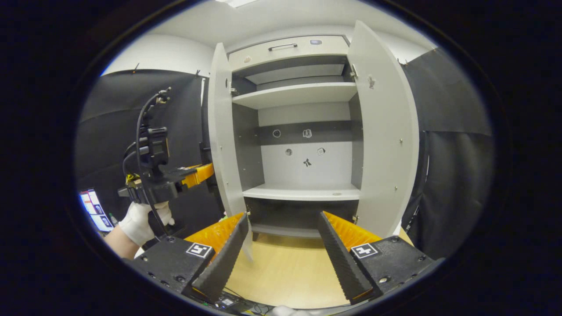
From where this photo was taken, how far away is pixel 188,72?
Approximately 76 cm
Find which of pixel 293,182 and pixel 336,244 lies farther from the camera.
Pixel 293,182
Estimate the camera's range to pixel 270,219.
Approximately 72 cm
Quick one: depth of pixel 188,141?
Approximately 90 cm
